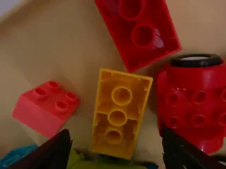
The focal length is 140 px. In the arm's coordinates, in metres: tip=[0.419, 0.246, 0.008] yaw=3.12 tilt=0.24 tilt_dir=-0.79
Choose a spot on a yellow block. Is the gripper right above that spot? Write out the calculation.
Yellow block: at (122, 96)
Where the gripper would land: (117, 134)
Error right in the picture ≈ 0.002 m
Error up in the picture ≈ 0.027 m
Picture right, in the arm's axes = (cos(yaw), sin(yaw)) = (cos(3.12), sin(3.12)) = (-1.000, 0.022)
Picture up, in the arm's axes = (-sin(yaw), cos(yaw)) = (-0.022, -1.000)
Move = error right * picture right + error up * picture up = 0.002 * (-1.000, 0.022) + 0.027 * (-0.022, -1.000) = (-0.003, -0.027) m
New position = tip + move = (0.419, 0.246) + (-0.003, -0.027) = (0.416, 0.219) m
Length of the move = sqrt((-0.003)^2 + (-0.027)^2) = 0.027 m
Lined up (within 0.02 m)? 0.027 >= 0.02, so no
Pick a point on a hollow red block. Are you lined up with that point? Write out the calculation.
Hollow red block: at (143, 33)
Where the gripper would land: (117, 134)
Error right in the picture ≈ 0.015 m
Error up in the picture ≈ 0.066 m
Picture right, in the arm's axes = (cos(yaw), sin(yaw)) = (cos(3.12), sin(3.12)) = (-1.000, 0.022)
Picture up, in the arm's axes = (-sin(yaw), cos(yaw)) = (-0.022, -1.000)
Move = error right * picture right + error up * picture up = 0.015 * (-1.000, 0.022) + 0.066 * (-0.022, -1.000) = (-0.016, -0.066) m
New position = tip + move = (0.419, 0.246) + (-0.016, -0.066) = (0.403, 0.180) m
Length of the move = sqrt((-0.016)^2 + (-0.066)^2) = 0.068 m
Lined up (within 0.02 m)? 0.068 >= 0.02, so no
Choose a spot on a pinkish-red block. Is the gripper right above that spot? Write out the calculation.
Pinkish-red block: at (46, 107)
Where the gripper would land: (117, 134)
Error right in the picture ≈ -0.044 m
Error up in the picture ≈ 0.021 m
Picture right, in the arm's axes = (cos(yaw), sin(yaw)) = (cos(3.12), sin(3.12)) = (-1.000, 0.022)
Picture up, in the arm's axes = (-sin(yaw), cos(yaw)) = (-0.022, -1.000)
Move = error right * picture right + error up * picture up = -0.044 * (-1.000, 0.022) + 0.021 * (-0.022, -1.000) = (0.044, -0.022) m
New position = tip + move = (0.419, 0.246) + (0.044, -0.022) = (0.463, 0.224) m
Length of the move = sqrt(0.044^2 + (-0.022)^2) = 0.049 m
Lined up (within 0.02 m)? 0.049 >= 0.02, so no
